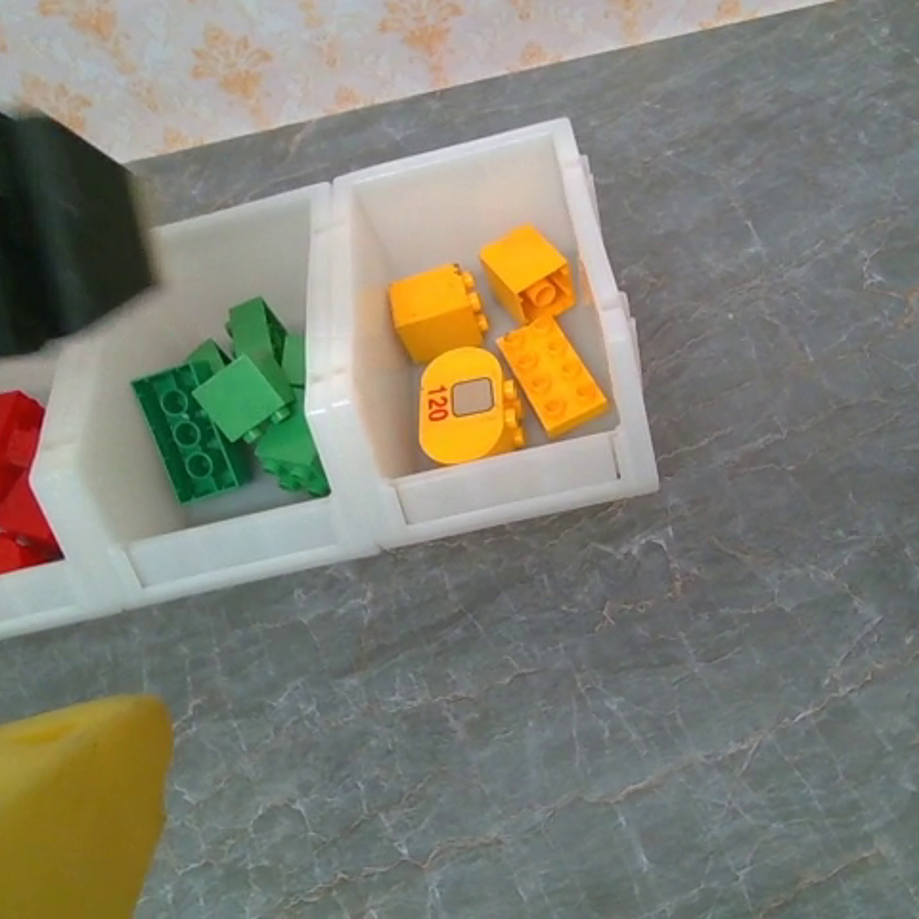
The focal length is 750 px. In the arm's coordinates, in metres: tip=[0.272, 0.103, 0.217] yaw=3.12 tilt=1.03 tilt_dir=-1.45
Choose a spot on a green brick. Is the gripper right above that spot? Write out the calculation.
Green brick: at (288, 458)
Where the gripper would land: (682, 851)
Gap right in the picture ≈ -0.161 m
Gap up in the picture ≈ 0.159 m
Picture right, in the arm's axes = (cos(yaw), sin(yaw)) = (cos(3.12), sin(3.12)) = (-1.000, 0.022)
Picture up, in the arm's axes = (-sin(yaw), cos(yaw)) = (-0.022, -1.000)
Move = gap right × picture right + gap up × picture up = -0.161 × (-1.000, 0.022) + 0.159 × (-0.022, -1.000) = (0.158, -0.163) m
Target = tip + move = (0.272, 0.103) + (0.158, -0.163) = (0.430, -0.060) m
Length of the move = √(0.158² + (-0.163)²) = 0.227 m
Lined up (within 0.02 m)? 0.227 ≥ 0.02, so no
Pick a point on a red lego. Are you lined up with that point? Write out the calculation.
Red lego: at (2, 441)
Where the gripper would land: (682, 851)
Gap right in the picture ≈ -0.329 m
Gap up in the picture ≈ 0.189 m
Picture right, in the arm's axes = (cos(yaw), sin(yaw)) = (cos(3.12), sin(3.12)) = (-1.000, 0.022)
Picture up, in the arm's axes = (-sin(yaw), cos(yaw)) = (-0.022, -1.000)
Move = gap right × picture right + gap up × picture up = -0.329 × (-1.000, 0.022) + 0.189 × (-0.022, -1.000) = (0.325, -0.196) m
Target = tip + move = (0.272, 0.103) + (0.325, -0.196) = (0.597, -0.093) m
Length of the move = √(0.325² + (-0.196)²) = 0.380 m
Lined up (within 0.02 m)? 0.380 ≥ 0.02, so no
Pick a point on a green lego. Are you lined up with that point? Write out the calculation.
Green lego: at (203, 464)
Where the gripper would land: (682, 851)
Gap right in the picture ≈ -0.212 m
Gap up in the picture ≈ 0.166 m
Picture right, in the arm's axes = (cos(yaw), sin(yaw)) = (cos(3.12), sin(3.12)) = (-1.000, 0.022)
Picture up, in the arm's axes = (-sin(yaw), cos(yaw)) = (-0.022, -1.000)
Move = gap right × picture right + gap up × picture up = -0.212 × (-1.000, 0.022) + 0.166 × (-0.022, -1.000) = (0.208, -0.171) m
Target = tip + move = (0.272, 0.103) + (0.208, -0.171) = (0.480, -0.068) m
Length of the move = √(0.208² + (-0.171)²) = 0.269 m
Lined up (within 0.02 m)? 0.269 ≥ 0.02, so no
